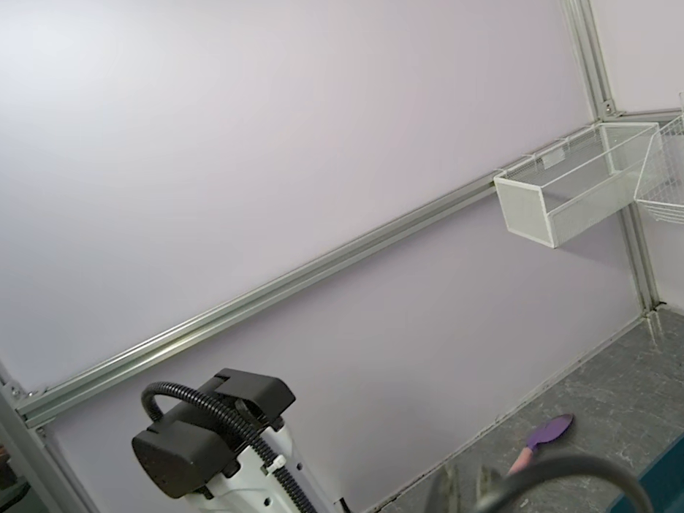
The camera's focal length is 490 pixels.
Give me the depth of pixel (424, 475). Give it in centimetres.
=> 88.9 cm.
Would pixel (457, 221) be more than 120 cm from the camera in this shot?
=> No.
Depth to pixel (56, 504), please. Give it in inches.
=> 30.7 in.
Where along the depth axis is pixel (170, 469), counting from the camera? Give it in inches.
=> 18.0 in.
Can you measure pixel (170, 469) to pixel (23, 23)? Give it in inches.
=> 21.5 in.
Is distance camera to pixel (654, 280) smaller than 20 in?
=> No.
